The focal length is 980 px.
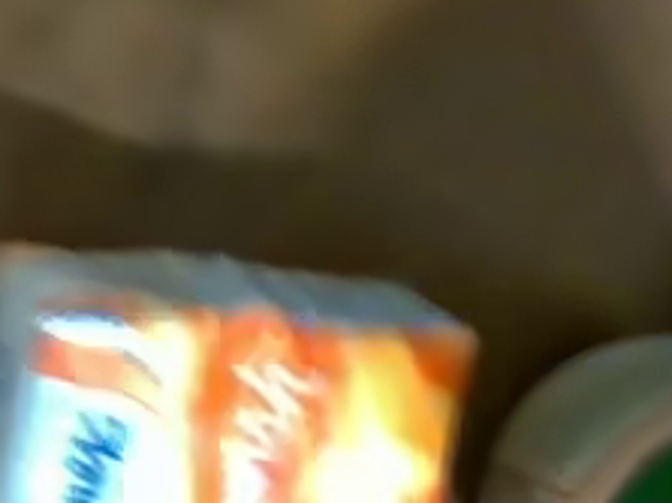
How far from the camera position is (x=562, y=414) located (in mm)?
180

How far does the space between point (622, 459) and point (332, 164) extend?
0.211 feet

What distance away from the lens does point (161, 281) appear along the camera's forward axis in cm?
13.8

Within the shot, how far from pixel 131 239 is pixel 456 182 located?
0.06m

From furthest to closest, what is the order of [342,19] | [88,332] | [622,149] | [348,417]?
[622,149], [342,19], [348,417], [88,332]

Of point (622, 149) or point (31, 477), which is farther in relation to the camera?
point (622, 149)

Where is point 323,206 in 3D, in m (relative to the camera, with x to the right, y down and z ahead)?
(-0.003, -0.007, 0.170)

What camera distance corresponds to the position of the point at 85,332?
122 millimetres

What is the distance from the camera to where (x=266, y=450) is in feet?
0.45

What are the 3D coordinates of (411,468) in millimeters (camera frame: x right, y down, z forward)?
(11, 32, 149)

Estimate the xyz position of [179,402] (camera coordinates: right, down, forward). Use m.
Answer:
(-0.021, 0.020, 0.128)

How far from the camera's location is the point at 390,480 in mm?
148

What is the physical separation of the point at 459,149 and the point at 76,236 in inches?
2.75

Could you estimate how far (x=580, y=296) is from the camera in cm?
20.0

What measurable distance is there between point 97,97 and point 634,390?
0.10 meters

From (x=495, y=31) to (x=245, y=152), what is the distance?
1.95 inches

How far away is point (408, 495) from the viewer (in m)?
0.15

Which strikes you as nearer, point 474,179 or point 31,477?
point 31,477

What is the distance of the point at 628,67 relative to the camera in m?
0.20

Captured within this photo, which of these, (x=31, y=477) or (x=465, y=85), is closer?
(x=31, y=477)

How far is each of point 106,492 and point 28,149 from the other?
54 mm

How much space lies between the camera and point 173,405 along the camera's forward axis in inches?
5.03

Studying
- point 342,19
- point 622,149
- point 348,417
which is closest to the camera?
point 348,417
